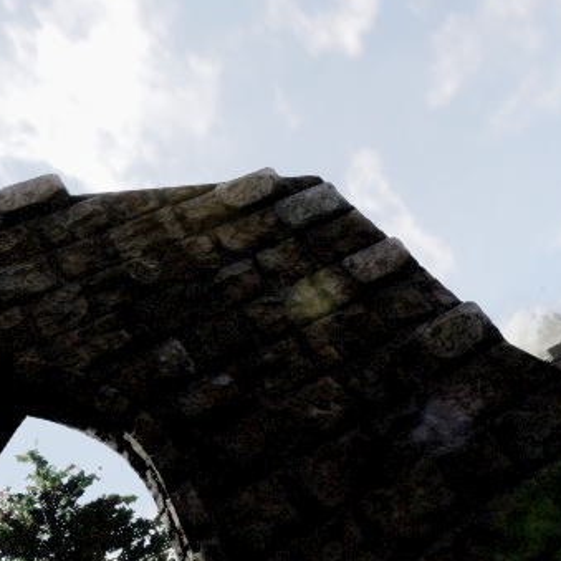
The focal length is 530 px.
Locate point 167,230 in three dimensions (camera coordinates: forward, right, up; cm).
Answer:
(519, -98, 42)

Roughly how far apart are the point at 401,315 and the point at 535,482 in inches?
65.2

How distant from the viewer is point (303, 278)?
4.63 m

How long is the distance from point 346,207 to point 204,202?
4.46ft

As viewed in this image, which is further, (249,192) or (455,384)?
(249,192)

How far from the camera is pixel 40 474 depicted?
12.0 m

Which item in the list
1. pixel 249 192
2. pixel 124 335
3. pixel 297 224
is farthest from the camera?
pixel 249 192

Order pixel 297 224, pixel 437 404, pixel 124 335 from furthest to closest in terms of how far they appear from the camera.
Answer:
pixel 297 224 → pixel 124 335 → pixel 437 404

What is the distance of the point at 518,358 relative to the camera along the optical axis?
3.85 m

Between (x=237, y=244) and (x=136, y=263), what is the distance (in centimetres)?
88

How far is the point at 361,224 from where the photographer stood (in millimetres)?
4980

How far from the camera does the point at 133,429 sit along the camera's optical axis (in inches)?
156

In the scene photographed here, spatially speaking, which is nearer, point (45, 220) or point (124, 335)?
point (124, 335)

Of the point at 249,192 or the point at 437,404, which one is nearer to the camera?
the point at 437,404

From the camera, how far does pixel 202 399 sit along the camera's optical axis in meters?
3.99

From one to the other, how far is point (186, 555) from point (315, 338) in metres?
1.80

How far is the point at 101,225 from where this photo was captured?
532 centimetres

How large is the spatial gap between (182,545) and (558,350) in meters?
9.90

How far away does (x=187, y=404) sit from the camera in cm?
398

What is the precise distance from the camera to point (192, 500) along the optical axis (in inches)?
137

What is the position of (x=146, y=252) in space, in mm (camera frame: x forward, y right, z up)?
(5039, -1142, 213)

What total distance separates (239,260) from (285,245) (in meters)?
0.43

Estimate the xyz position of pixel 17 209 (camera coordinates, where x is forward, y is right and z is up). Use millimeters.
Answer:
(5481, -2347, 598)
